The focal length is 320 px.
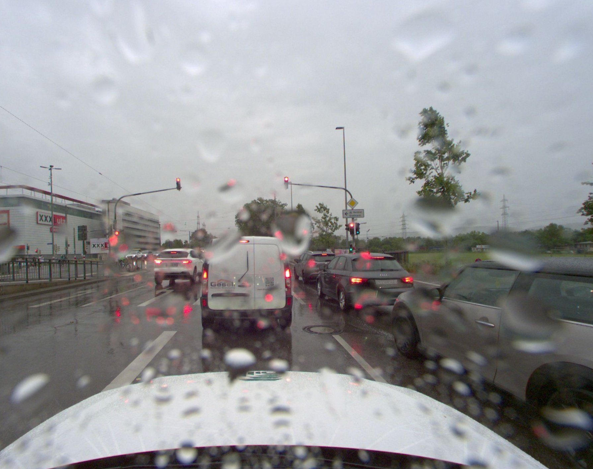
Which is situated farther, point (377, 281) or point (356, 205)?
point (356, 205)

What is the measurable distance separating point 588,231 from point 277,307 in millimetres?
44278

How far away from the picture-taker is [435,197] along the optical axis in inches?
702

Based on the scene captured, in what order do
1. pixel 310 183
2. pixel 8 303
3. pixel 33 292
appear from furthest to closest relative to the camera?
pixel 310 183, pixel 33 292, pixel 8 303

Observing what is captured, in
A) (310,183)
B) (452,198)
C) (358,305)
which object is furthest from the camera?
(310,183)

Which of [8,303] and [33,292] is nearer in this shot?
[8,303]

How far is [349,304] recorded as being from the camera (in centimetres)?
766

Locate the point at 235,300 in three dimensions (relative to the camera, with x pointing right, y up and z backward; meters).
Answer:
(-1.11, -1.17, -5.63)

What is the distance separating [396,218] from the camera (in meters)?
23.4

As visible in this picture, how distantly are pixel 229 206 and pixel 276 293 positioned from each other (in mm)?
1797

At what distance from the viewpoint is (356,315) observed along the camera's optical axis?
7.60 m

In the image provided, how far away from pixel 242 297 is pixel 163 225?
9.39 metres

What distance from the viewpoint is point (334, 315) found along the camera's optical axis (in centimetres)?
753

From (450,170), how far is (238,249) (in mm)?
15795

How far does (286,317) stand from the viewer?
5832mm

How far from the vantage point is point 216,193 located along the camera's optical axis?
230 inches

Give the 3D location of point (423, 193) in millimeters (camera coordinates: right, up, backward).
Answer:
(6936, 2264, -19532)

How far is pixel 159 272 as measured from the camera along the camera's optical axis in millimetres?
13610

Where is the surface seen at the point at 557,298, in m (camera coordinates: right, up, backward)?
(2.29, -0.57, -3.24)

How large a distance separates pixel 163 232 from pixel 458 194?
14.0m

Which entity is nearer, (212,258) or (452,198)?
(212,258)

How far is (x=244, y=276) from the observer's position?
579cm

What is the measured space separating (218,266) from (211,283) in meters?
0.32
